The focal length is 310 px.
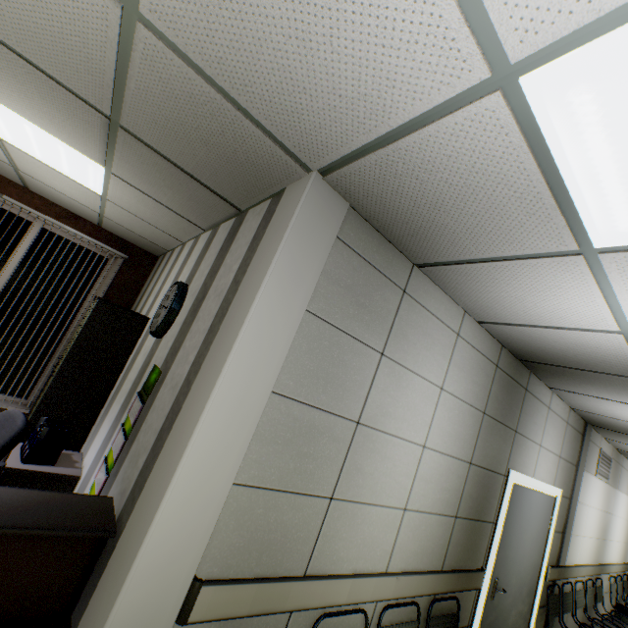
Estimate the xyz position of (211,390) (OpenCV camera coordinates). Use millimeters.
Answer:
(-489, 363, 1498)

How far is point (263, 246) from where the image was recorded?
1.82 m

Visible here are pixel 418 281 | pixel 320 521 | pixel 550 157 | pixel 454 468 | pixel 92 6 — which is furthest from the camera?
pixel 454 468

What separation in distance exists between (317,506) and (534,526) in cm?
371

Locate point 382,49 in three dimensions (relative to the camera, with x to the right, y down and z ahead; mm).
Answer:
(221, -856, 1017)

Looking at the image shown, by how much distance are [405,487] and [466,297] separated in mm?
1538

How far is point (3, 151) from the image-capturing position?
11.6 ft

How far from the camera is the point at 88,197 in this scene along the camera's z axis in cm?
392

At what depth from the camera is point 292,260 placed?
66.4 inches

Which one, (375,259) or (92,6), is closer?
(92,6)

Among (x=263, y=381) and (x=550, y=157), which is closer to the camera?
(x=550, y=157)

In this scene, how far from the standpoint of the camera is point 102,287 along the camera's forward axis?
5344 mm

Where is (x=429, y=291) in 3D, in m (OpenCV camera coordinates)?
(0.90, -0.17, 2.45)

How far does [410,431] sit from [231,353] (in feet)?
5.27

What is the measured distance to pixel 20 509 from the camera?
144cm

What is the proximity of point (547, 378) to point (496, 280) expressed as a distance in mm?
2345

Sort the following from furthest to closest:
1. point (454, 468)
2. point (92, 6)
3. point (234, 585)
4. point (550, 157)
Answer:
point (454, 468) → point (234, 585) → point (92, 6) → point (550, 157)

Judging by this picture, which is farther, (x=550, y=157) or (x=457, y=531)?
(x=457, y=531)

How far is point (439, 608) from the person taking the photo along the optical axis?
9.12 feet

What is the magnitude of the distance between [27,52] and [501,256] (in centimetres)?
288

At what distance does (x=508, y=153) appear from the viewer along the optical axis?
1.19 metres

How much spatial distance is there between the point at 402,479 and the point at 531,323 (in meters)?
1.56

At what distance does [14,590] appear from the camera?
4.58ft
